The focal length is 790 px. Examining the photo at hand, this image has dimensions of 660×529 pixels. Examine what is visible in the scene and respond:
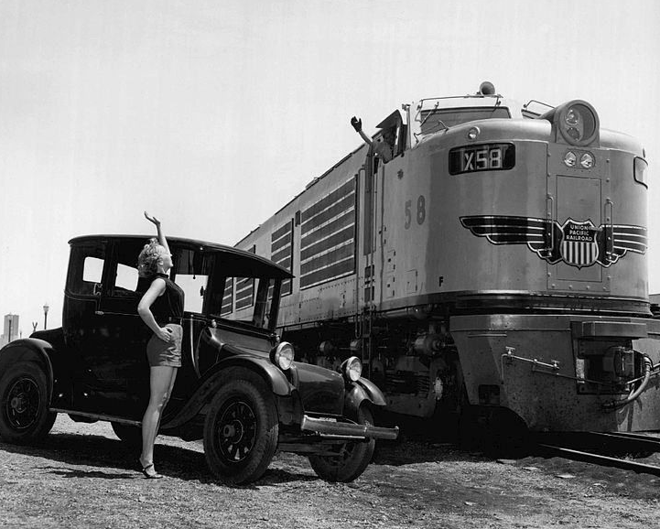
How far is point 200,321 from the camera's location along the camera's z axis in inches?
267

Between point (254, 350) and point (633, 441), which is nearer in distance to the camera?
point (254, 350)

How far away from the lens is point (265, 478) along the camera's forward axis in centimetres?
641

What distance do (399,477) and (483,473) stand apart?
996 mm

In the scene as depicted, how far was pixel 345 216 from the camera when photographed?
11.6 metres

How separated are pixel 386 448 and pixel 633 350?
301 cm

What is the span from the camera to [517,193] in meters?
8.48

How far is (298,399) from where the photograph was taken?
19.3 ft

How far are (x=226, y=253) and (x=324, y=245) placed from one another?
18.1 ft

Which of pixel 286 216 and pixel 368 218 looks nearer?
pixel 368 218

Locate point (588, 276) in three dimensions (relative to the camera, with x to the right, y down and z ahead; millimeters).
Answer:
(2809, 134, 8572)

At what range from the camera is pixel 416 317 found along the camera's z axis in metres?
9.06

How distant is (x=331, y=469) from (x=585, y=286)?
3.74m

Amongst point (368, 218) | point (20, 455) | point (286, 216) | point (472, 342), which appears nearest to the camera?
point (20, 455)

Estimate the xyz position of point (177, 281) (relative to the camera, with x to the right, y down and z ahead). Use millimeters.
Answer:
(-1350, 150, 6957)

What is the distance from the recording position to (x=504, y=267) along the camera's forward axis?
8.38 m

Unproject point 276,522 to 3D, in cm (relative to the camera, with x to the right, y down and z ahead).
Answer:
(-31, 152, 465)

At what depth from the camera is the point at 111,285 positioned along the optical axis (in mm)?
7194

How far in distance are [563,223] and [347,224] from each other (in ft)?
12.2

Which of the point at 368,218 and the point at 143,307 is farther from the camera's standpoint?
the point at 368,218

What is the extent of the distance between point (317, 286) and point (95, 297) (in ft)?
19.6

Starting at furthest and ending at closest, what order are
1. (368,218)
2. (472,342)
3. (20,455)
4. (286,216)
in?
(286,216) > (368,218) > (472,342) > (20,455)

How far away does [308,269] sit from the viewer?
13461 millimetres
